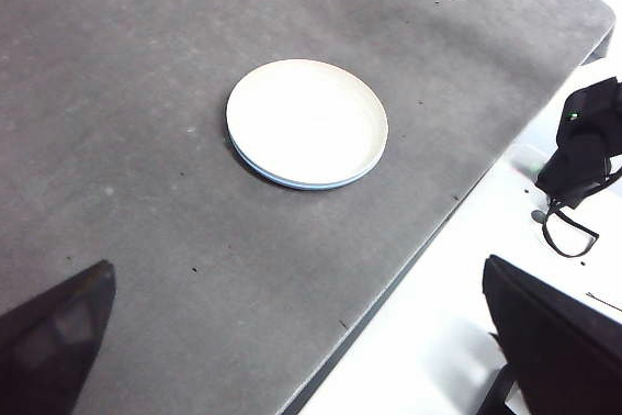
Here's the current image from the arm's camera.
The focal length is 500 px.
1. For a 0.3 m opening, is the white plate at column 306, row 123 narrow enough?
Yes.
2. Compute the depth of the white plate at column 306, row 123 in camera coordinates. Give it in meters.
Around 0.641 m.
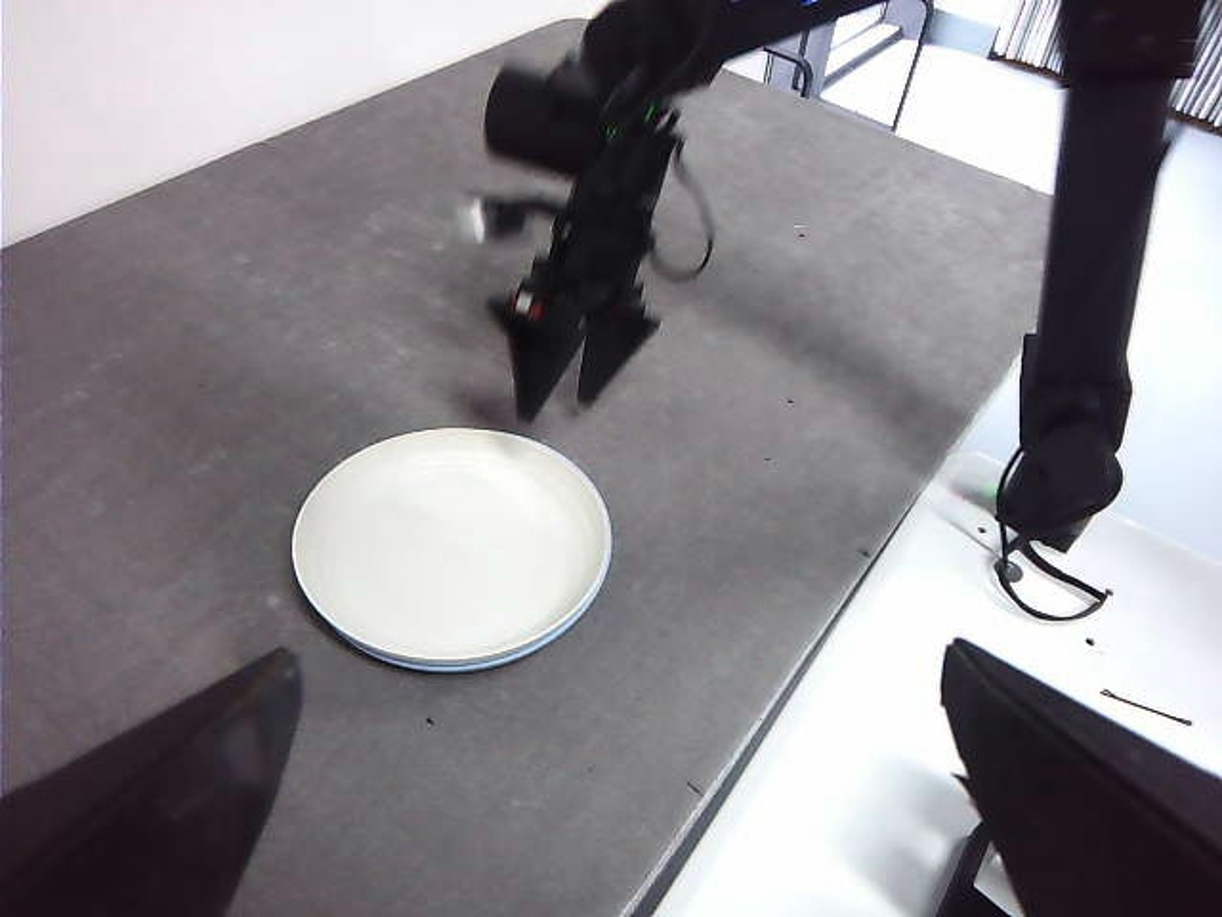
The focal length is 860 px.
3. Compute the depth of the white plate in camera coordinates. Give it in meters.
Around 0.596 m.
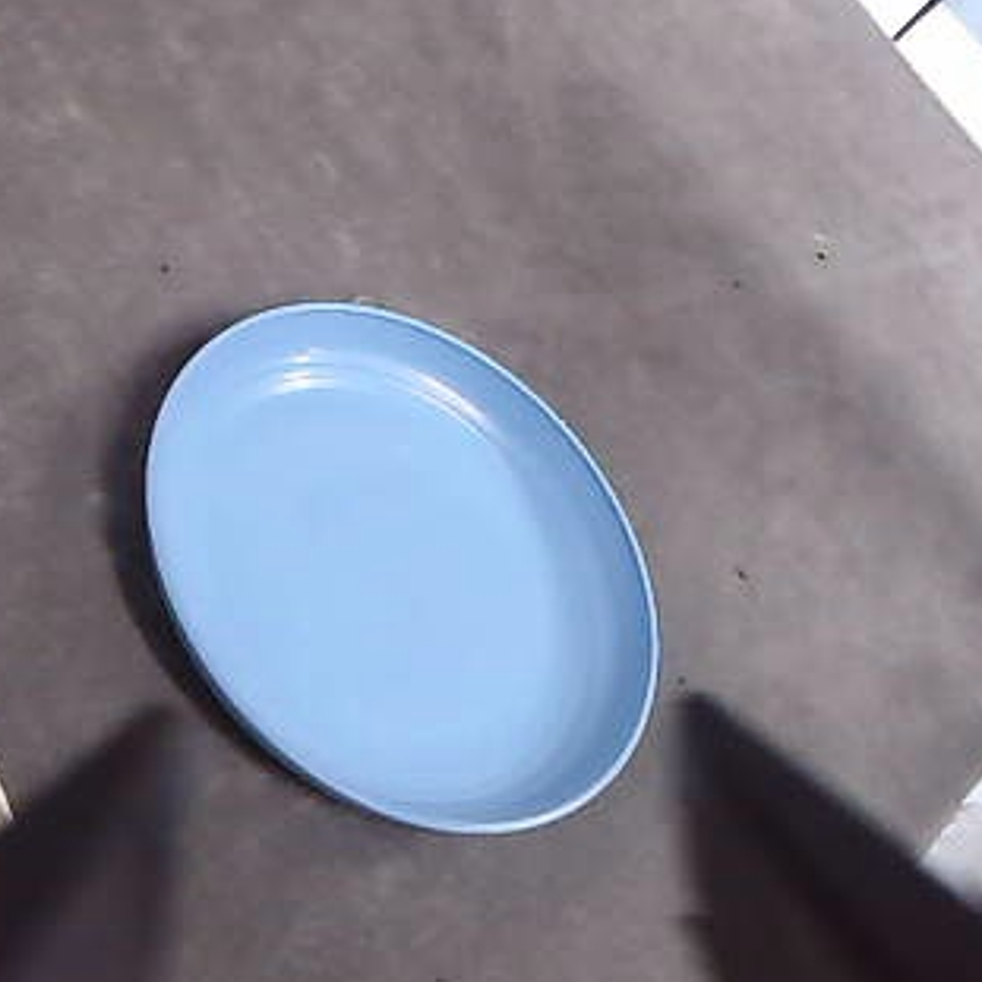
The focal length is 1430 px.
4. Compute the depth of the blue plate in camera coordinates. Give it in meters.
Around 0.498 m.
